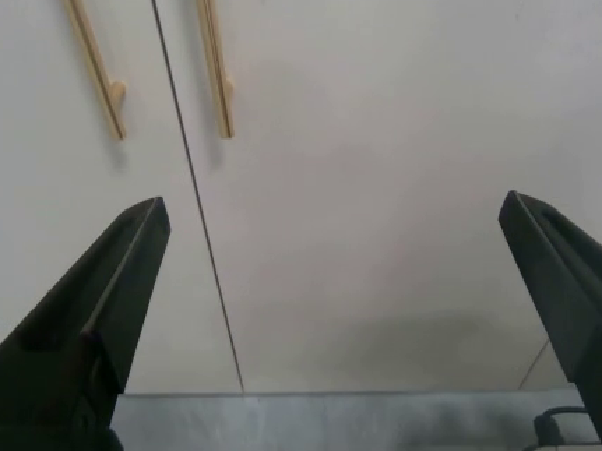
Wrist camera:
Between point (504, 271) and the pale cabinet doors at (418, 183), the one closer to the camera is the pale cabinet doors at (418, 183).
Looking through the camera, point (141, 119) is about 34.7 cm away.
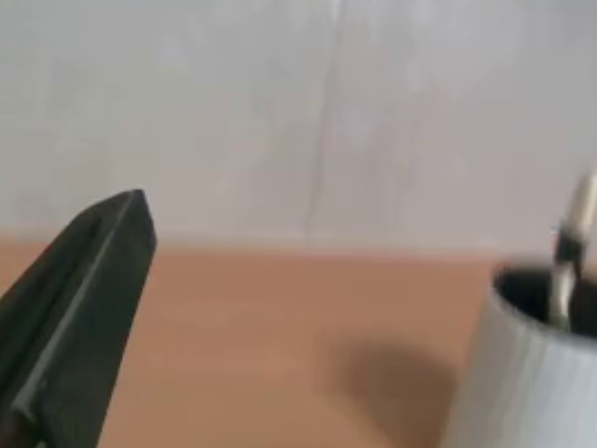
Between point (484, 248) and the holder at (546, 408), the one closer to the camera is the holder at (546, 408).
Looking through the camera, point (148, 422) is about 65.7 cm away.
